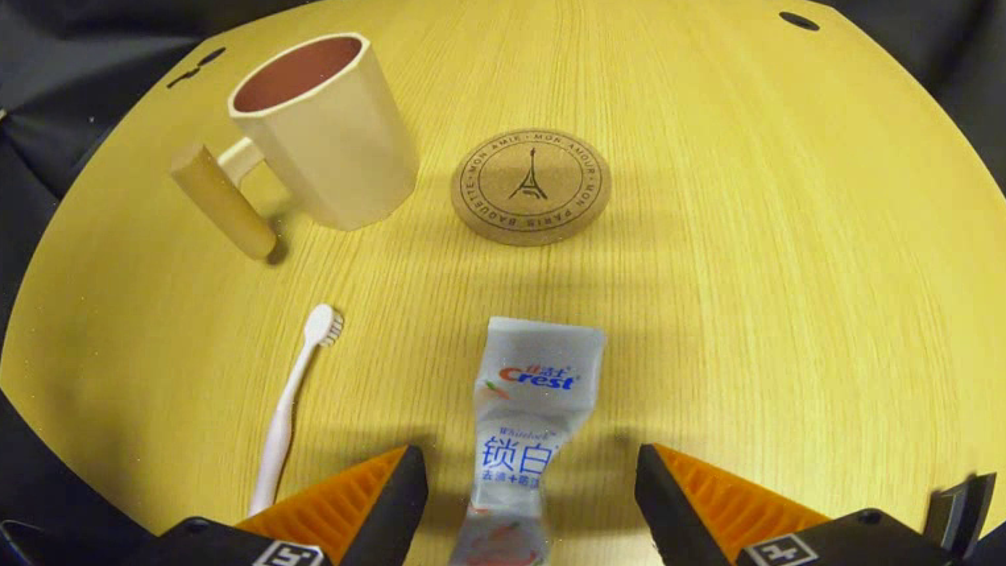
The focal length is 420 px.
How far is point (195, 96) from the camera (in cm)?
38.9
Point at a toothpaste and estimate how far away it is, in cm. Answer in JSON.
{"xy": [535, 385], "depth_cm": 15.3}
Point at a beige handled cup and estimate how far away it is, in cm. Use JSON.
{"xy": [313, 108], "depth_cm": 15.4}
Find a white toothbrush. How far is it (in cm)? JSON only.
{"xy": [325, 323], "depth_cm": 19.2}
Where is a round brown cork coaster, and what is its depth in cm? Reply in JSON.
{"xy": [529, 185], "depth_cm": 23.1}
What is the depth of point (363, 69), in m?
0.162
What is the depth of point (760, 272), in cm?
19.2
